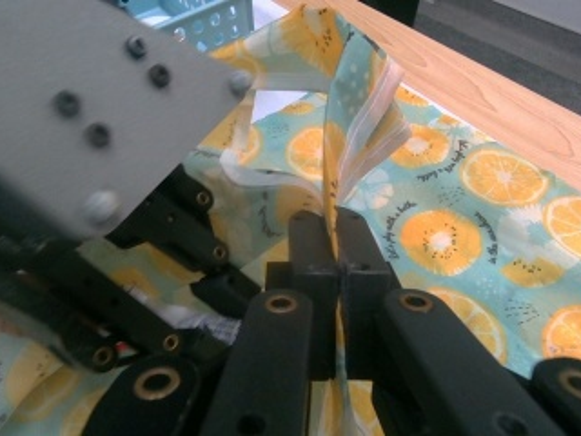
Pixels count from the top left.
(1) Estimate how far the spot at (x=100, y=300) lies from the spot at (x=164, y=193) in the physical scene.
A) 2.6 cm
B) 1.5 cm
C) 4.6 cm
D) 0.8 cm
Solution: C) 4.6 cm
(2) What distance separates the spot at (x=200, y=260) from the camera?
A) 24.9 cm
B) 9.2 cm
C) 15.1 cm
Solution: C) 15.1 cm
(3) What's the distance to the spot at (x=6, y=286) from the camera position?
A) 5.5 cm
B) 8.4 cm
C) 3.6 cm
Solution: B) 8.4 cm
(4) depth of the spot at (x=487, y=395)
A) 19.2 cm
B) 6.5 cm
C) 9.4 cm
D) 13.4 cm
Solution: B) 6.5 cm
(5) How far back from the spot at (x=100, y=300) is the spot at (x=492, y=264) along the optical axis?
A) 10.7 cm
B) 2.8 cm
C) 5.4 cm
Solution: A) 10.7 cm
